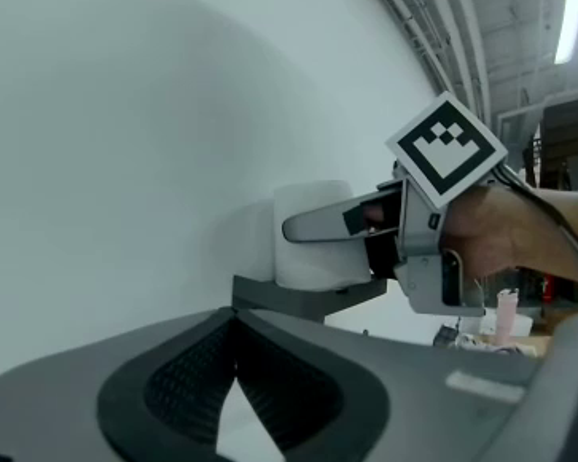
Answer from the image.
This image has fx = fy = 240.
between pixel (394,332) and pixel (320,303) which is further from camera pixel (394,332)
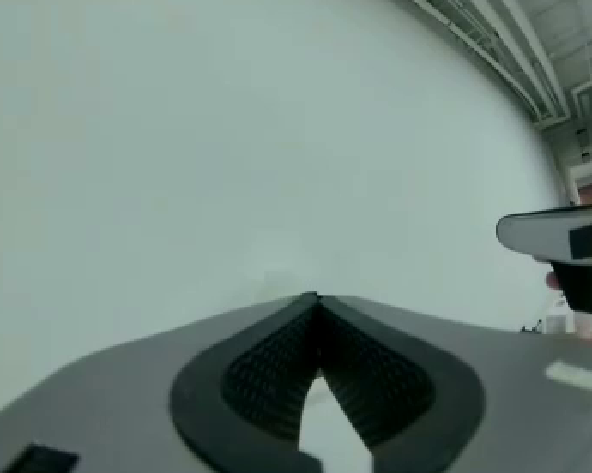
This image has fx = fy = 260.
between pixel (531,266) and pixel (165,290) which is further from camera pixel (531,266)
